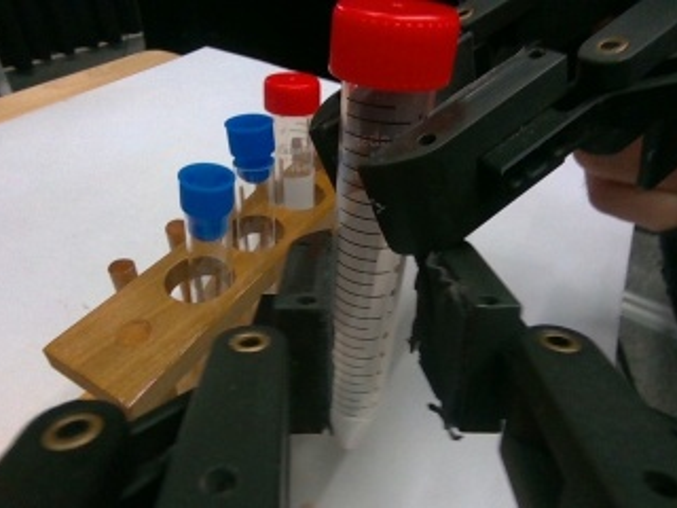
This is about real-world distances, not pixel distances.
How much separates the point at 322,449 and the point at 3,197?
0.285 metres

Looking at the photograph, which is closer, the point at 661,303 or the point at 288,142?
the point at 288,142

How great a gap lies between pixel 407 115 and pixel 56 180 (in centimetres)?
33.9

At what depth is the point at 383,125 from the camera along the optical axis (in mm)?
87

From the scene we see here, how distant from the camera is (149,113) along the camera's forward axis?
16.92 inches

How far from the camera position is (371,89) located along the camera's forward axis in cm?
8.2

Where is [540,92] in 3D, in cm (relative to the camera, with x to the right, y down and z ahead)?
(3.6, -2.9, 8.1)

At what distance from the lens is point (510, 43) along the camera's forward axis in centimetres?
12.8

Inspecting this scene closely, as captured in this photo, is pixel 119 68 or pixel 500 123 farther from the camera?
pixel 119 68

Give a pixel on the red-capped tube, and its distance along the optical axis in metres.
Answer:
[367,263], 0.091 metres

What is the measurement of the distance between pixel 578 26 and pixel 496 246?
20.4 cm

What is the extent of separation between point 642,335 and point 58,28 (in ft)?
8.262

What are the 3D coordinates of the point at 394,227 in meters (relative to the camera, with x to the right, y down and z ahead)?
(0.010, -0.005, 0.081)

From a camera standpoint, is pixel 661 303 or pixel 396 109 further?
pixel 661 303

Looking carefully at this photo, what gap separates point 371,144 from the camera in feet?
0.298

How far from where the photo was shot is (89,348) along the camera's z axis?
12.9 centimetres

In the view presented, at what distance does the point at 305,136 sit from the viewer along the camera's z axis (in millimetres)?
172

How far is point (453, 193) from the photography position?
80 millimetres

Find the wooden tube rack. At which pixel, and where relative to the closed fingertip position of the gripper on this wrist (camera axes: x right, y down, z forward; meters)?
[149,327], offset (-0.065, 0.014, 0.023)
